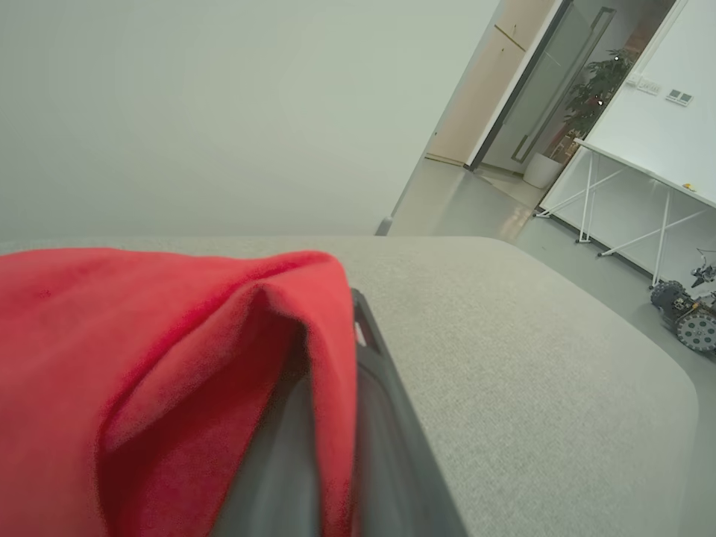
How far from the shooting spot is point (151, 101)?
1.732ft

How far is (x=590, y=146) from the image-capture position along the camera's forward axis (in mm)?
3078

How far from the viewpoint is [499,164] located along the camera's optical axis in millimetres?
4351

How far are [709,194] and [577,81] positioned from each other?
2.226m

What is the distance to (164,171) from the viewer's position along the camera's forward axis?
1.977 ft

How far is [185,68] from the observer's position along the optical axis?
1.739 feet

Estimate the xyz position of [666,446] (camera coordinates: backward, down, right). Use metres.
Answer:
(-0.468, 0.218, 0.377)

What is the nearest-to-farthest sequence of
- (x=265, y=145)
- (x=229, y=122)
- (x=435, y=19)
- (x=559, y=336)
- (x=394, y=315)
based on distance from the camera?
(x=394, y=315) → (x=559, y=336) → (x=229, y=122) → (x=265, y=145) → (x=435, y=19)

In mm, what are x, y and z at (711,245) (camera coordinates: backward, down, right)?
(-2662, -163, 2439)

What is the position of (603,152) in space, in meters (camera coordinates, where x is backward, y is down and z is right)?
(-3.028, -0.916, 1.927)

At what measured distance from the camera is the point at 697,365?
6.372 feet

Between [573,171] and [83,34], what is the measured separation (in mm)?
3582

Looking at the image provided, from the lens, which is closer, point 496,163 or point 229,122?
point 229,122

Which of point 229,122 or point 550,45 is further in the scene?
point 550,45

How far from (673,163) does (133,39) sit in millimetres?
3514

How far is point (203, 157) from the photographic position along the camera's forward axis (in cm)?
63.3

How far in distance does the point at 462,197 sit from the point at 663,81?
1.669 meters

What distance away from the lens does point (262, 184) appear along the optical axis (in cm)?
74.5

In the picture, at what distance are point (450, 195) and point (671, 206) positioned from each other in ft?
5.251

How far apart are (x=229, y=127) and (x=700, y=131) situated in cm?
340.3

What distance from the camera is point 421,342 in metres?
0.384

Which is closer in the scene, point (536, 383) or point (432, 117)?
point (536, 383)

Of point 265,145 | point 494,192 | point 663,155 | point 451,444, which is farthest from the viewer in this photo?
point 494,192
